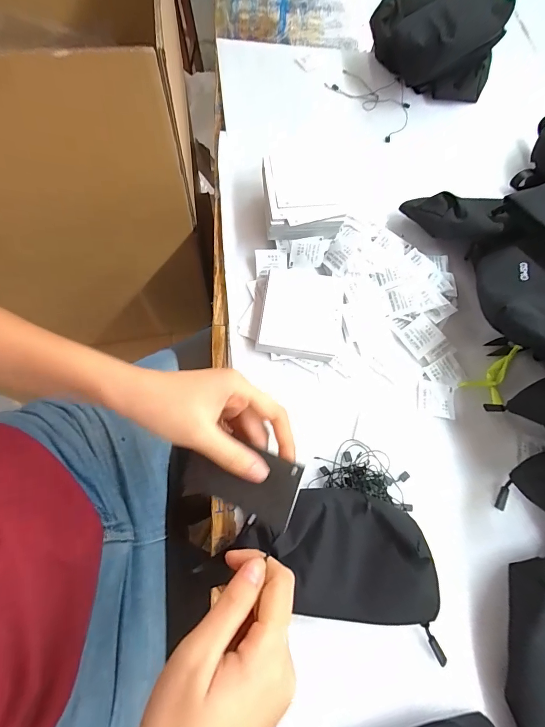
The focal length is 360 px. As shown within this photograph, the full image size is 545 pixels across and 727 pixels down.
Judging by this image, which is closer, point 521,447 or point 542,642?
point 542,642

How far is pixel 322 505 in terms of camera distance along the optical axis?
0.330 metres

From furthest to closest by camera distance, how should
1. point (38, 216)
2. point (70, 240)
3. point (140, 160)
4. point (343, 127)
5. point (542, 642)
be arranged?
point (343, 127) > point (70, 240) > point (38, 216) > point (140, 160) > point (542, 642)

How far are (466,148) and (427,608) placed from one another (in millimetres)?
662

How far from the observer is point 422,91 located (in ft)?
2.015

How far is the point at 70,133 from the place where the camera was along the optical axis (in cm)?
33.9

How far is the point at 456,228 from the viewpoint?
0.434 metres

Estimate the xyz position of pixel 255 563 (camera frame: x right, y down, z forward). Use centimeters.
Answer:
(-1.1, 12.5, 22.7)

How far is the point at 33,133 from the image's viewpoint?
335 mm

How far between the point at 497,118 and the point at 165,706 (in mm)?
850

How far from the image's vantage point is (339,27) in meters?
0.711

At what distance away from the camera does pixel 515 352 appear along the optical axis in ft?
1.430

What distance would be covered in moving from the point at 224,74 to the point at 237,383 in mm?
622

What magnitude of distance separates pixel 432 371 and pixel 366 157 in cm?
37.8

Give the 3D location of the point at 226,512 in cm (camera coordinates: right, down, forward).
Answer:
(-4.6, 14.9, 36.2)

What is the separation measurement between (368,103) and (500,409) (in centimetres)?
54.9

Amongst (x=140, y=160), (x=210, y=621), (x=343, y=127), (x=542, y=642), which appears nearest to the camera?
(x=210, y=621)

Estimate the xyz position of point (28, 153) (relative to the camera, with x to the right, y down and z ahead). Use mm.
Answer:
(-250, -216, 359)

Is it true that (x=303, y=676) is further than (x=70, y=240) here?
No

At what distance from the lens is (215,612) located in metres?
0.202

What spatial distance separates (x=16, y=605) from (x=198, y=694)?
16.5 cm

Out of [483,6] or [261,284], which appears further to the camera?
[483,6]

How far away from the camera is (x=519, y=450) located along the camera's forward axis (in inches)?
15.58
